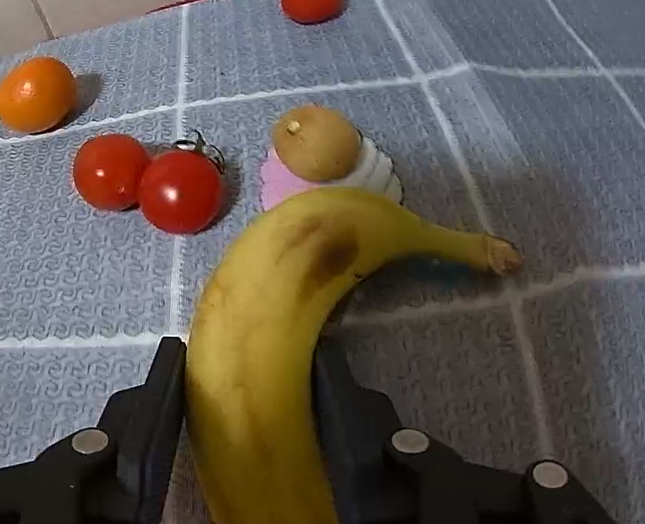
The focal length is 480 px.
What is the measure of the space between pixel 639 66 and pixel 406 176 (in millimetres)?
166

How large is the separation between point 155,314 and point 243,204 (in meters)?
0.049

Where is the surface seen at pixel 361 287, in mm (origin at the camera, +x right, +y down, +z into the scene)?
(12, 8, 148)

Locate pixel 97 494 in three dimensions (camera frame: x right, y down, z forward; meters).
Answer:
(-0.036, 0.041, 0.068)

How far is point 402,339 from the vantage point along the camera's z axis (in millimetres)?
139

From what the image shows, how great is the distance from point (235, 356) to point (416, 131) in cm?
11.8

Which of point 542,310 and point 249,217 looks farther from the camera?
point 249,217

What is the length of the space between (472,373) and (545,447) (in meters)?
0.032

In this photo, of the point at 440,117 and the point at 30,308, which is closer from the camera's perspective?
the point at 30,308

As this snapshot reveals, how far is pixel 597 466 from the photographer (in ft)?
0.377

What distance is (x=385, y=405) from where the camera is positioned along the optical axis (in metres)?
0.096

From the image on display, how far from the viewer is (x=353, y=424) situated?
0.089 m

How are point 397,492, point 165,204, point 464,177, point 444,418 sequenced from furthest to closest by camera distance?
1. point 464,177
2. point 165,204
3. point 444,418
4. point 397,492

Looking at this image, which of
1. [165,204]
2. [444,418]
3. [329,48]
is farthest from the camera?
[329,48]

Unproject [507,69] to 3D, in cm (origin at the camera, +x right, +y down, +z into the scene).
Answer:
(8.9, -8.6, 19.8)

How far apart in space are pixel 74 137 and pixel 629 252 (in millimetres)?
233

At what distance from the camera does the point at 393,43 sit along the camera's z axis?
0.210m

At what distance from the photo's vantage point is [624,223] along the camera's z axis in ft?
0.510

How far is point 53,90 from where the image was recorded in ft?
0.578

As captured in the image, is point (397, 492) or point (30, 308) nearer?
point (397, 492)

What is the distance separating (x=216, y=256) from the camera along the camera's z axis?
6.10 inches

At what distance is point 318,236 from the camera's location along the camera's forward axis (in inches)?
4.82

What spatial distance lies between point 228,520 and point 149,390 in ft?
0.116
